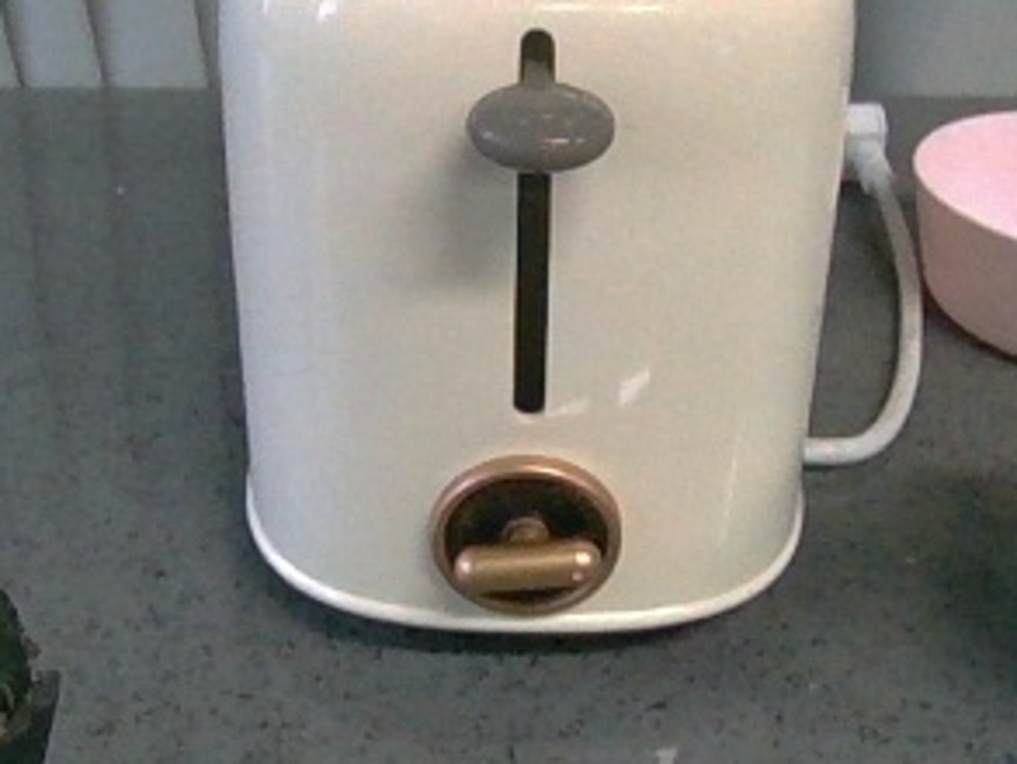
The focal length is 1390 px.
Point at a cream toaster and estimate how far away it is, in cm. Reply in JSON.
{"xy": [536, 109], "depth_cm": 22.0}
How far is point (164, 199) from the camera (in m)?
0.512
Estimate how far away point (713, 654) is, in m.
0.309
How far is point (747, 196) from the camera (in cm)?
24.9
